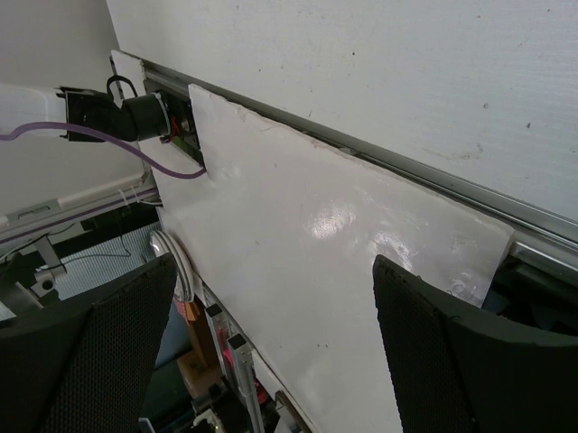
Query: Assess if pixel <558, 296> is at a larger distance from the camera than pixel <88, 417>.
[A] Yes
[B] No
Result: A
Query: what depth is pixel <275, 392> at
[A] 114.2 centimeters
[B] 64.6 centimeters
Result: B
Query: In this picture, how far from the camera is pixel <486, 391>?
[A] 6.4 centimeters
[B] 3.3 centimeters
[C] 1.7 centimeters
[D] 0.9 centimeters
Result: A
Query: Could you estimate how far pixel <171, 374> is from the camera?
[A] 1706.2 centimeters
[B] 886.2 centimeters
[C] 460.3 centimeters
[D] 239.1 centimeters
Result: C
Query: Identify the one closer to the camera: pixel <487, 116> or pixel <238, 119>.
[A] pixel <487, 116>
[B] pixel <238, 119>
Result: A
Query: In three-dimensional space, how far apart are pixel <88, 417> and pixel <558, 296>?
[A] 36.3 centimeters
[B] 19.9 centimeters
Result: B
